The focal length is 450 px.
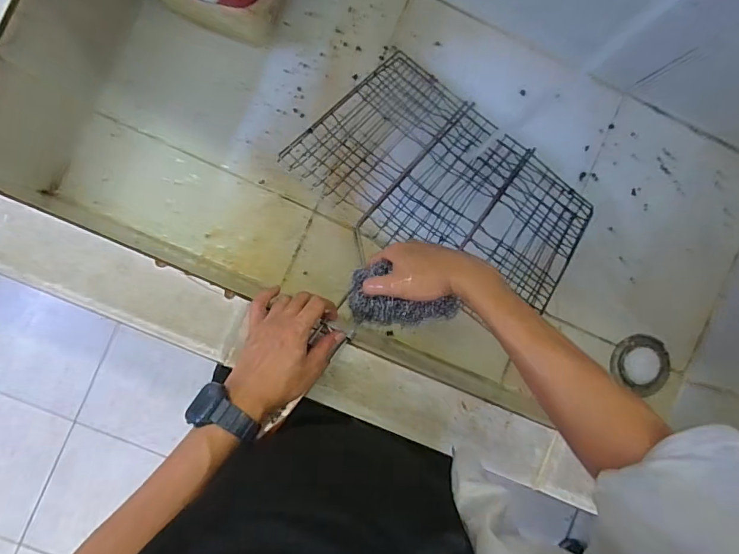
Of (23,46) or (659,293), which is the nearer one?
(23,46)

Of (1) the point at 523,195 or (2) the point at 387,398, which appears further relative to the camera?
(1) the point at 523,195

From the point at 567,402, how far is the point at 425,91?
506 millimetres

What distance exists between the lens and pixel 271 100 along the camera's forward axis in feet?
2.295

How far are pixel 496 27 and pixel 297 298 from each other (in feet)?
1.770

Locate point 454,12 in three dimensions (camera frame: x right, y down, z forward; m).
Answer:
(0.133, -0.416, 0.702)

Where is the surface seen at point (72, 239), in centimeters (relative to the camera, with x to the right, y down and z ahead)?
(-32.8, -4.1, 49.3)

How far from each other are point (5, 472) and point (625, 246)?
1788 mm

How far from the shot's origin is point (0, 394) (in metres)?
1.351

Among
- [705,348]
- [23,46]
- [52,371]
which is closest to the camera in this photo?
[23,46]

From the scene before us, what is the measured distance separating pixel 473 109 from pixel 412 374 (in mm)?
439

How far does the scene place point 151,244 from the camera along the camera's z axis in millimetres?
706

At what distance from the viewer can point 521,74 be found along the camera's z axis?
72.3cm

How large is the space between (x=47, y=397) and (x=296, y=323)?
1.305m

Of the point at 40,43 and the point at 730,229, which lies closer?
the point at 40,43

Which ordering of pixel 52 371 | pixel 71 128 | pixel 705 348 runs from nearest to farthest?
1. pixel 71 128
2. pixel 705 348
3. pixel 52 371

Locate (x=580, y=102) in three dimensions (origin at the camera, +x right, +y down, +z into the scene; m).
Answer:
(0.347, -0.286, 0.732)

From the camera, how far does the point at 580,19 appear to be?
657 mm

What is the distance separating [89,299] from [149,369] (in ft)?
3.231

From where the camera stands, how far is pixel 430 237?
1.982 ft

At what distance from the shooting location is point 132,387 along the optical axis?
1.392 m

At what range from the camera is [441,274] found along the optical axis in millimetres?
447

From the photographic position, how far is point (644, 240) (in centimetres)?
75.8
